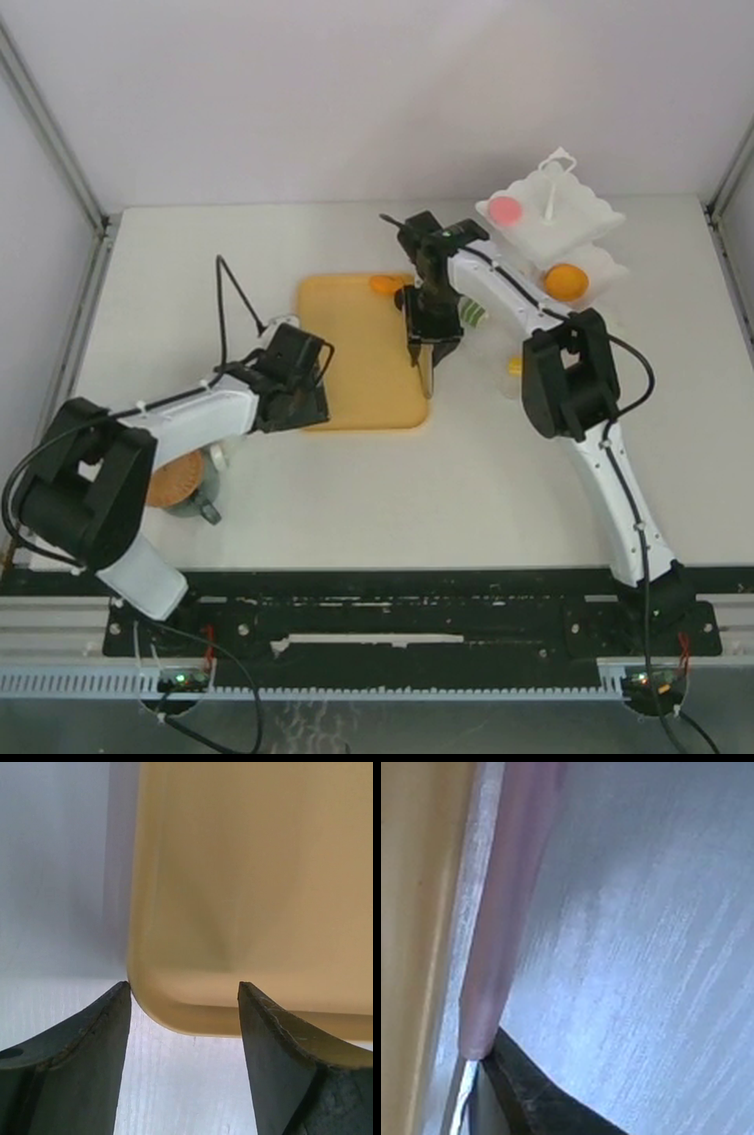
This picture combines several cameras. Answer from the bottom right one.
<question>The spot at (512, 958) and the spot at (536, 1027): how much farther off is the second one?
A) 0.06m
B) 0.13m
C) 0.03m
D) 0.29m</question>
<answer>C</answer>
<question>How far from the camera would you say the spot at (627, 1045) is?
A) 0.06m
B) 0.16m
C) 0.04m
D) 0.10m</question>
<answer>B</answer>
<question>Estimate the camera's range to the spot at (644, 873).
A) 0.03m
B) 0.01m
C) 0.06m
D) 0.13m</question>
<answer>D</answer>
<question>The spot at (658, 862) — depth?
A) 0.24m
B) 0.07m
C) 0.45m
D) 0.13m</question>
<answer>D</answer>
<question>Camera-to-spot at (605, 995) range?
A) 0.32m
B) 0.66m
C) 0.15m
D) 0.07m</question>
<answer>C</answer>
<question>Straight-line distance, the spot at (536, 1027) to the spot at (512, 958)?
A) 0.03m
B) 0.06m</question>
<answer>A</answer>
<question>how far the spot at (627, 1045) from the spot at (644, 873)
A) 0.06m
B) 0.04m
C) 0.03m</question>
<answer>B</answer>
